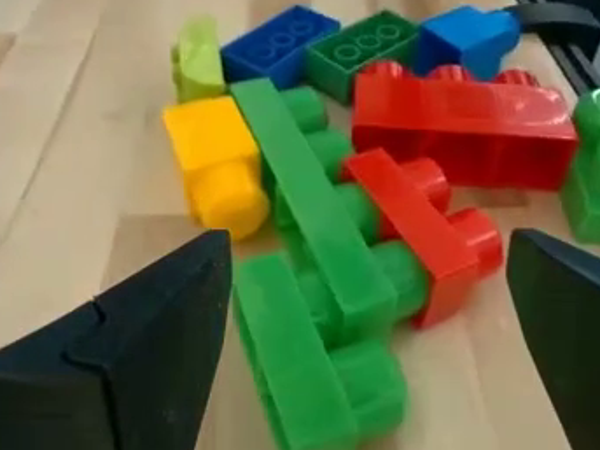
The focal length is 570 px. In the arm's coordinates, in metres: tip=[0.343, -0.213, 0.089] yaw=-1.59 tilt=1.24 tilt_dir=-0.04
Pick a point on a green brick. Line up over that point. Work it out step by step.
Green brick: at (310, 203)
Spot straight below the gripper: (352, 417)
Error right in the image: about -0.013 m
Error up in the image: about 0.075 m
Image right, in the arm's axes = (cos(yaw), sin(yaw)) = (cos(-1.59), sin(-1.59)) = (-0.019, -1.000)
Image up, in the arm's axes = (-sin(yaw), cos(yaw)) = (1.000, -0.019)
Move = error right * image right + error up * image up = -0.013 * (-0.019, -1.000) + 0.075 * (1.000, -0.019) = (0.075, 0.012) m
Goal = tip + move = (0.343, -0.213) + (0.075, 0.012) = (0.418, -0.201) m
Length of the move = sqrt(0.075^2 + 0.012^2) = 0.076 m
Lined up to begin with (within 0.02 m)? 0.076 >= 0.02, so no
